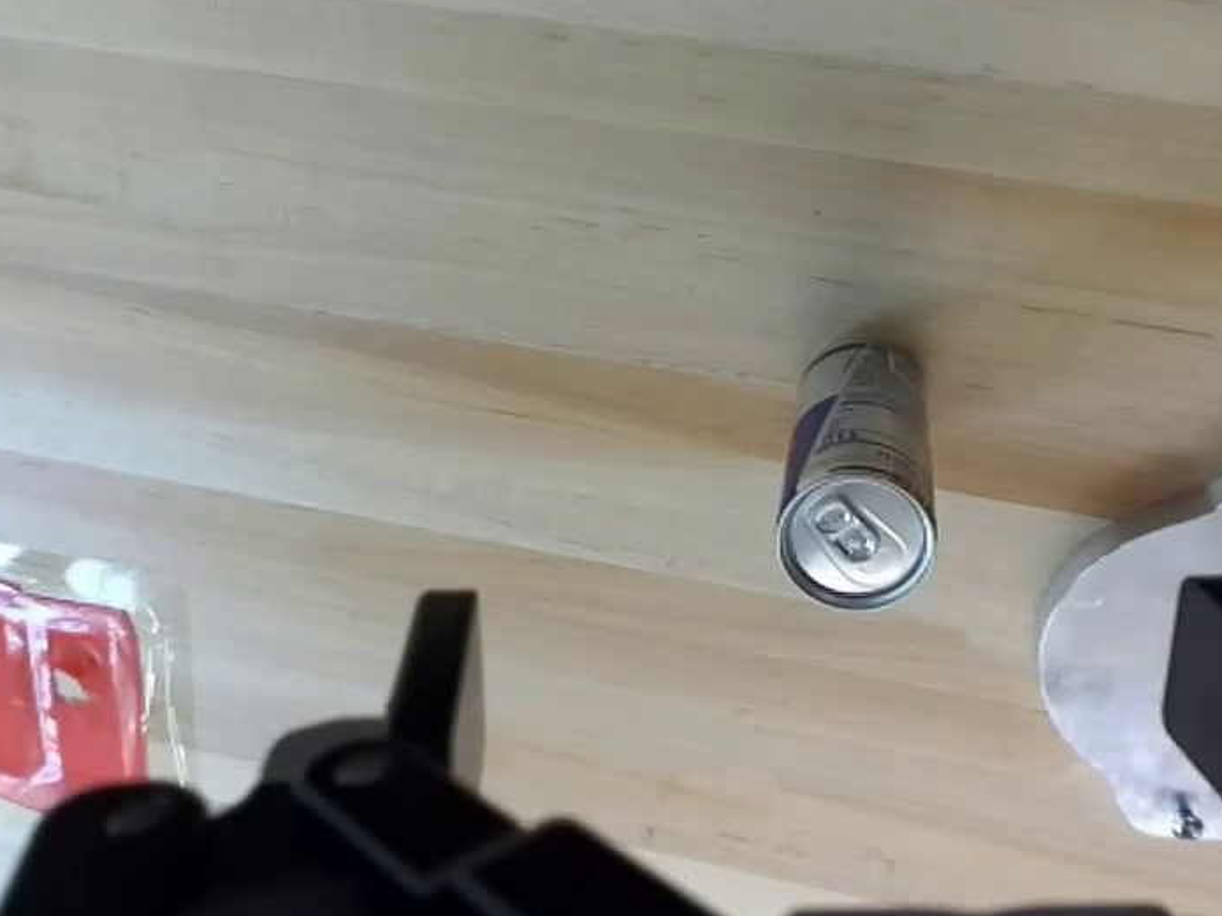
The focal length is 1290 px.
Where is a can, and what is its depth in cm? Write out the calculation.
Pixel: (857, 528)
Endpoints: (785, 476), (931, 476)
Span in the image = 931 - 785 = 146 px
Physical span ≈ 5.0 cm
Distance from the camera = focal length · physical span / span in the image = 1290 · 5.0 / 146 = 44.2 cm
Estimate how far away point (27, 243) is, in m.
0.611
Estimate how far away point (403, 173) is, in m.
0.554
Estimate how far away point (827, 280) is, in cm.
53.2
